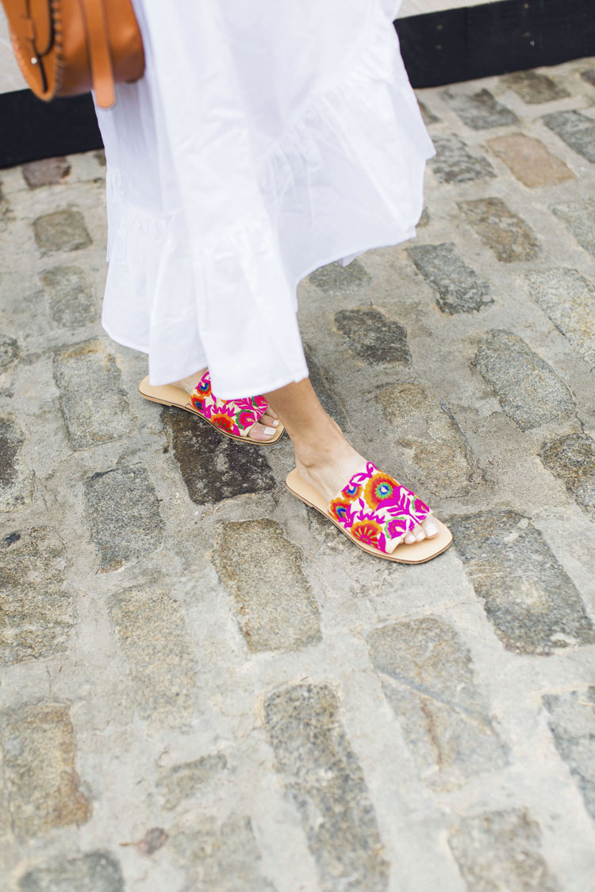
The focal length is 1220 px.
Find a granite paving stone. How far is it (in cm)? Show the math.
Location: (435, 700)
Endpoints: (400, 623), (473, 775)
Apparent span = √((473 − 400)² + (775 − 623)²) = 169 px
Actual span ≈ 19.9 cm
Distance = focal length × actual span / apparent span = 1220 × 19.9 / 169 = 143.7 cm
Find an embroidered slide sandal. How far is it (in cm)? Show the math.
Location: (378, 515)
Endpoints: (288, 476), (447, 548)
Apparent span = √((447 − 288)² + (548 − 476)²) = 175 px
Actual span ≈ 23.2 cm
Distance = focal length × actual span / apparent span = 1220 × 23.2 / 175 = 161.7 cm
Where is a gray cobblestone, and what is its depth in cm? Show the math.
Location: (325, 786)
Endpoints: (290, 686), (366, 891)
Apparent span = √((366 − 290)² + (891 − 686)²) = 219 px
Actual span ≈ 24.7 cm
Distance = focal length × actual span / apparent span = 1220 × 24.7 / 219 = 137.6 cm
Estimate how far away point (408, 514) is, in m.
1.61
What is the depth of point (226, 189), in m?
1.34
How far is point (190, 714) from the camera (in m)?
1.45
